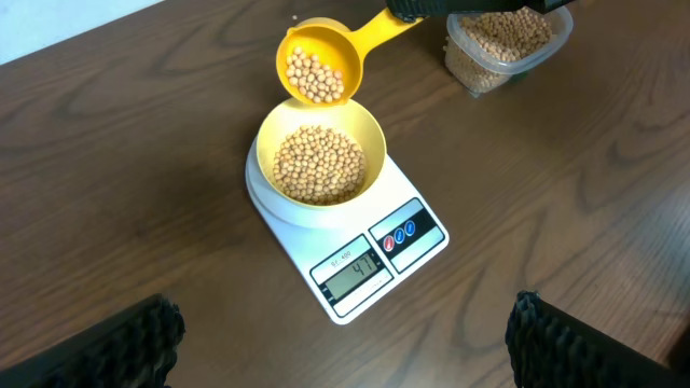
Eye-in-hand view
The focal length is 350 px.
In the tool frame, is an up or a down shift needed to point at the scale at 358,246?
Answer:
For pointing at the scale at 358,246, the required vertical shift in gripper coordinates is down.
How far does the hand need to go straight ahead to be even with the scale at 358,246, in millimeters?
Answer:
In the gripper's forward direction, the gap from the tips to the scale at 358,246 measures 225 mm.
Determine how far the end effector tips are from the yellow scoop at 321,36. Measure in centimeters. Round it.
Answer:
Right now, the yellow scoop at 321,36 is 22 cm from the gripper tips.
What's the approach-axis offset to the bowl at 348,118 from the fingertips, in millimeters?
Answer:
To be level with the bowl at 348,118, the gripper must still advance 285 mm.
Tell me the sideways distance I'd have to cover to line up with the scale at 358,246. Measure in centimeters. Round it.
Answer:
Measured sideways from the fingers, the position of the scale at 358,246 is 1 cm right.
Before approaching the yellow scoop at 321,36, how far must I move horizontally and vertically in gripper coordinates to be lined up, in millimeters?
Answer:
To center the yellow scoop at 321,36 on the tool axis, the gripper moves 19 mm left and 63 mm up.
